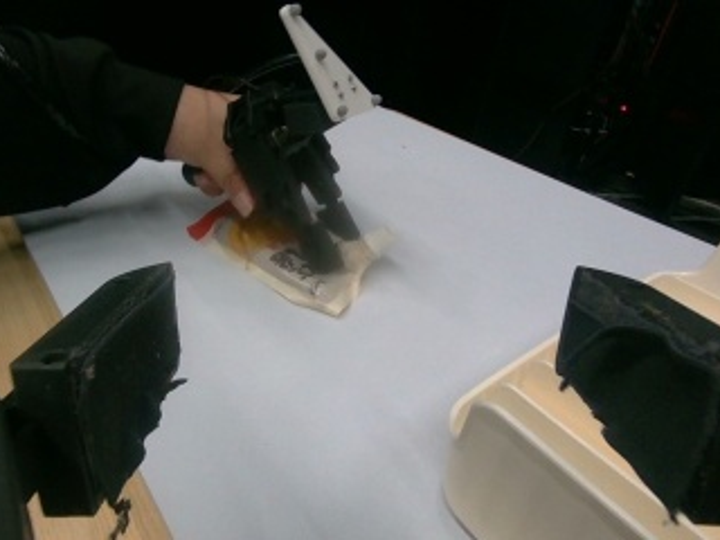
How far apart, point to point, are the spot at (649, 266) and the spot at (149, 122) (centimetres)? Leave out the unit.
42.1
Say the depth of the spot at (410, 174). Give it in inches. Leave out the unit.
21.3
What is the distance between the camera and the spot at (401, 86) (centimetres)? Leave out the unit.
160.9
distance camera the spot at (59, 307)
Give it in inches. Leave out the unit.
12.5
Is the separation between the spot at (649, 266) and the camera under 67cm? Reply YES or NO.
YES
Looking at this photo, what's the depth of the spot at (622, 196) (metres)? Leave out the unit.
2.012
